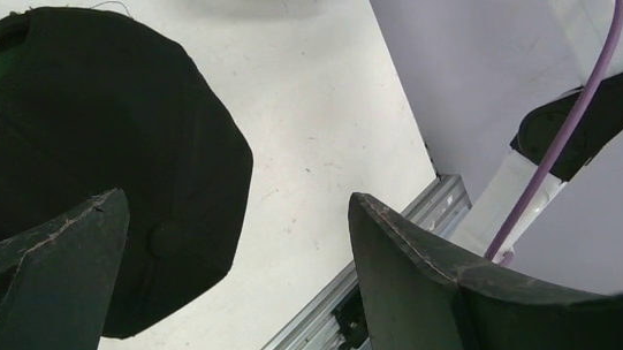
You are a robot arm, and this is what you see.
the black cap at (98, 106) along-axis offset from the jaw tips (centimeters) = 7.0
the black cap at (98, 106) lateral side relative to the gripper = left
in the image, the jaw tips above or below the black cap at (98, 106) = below
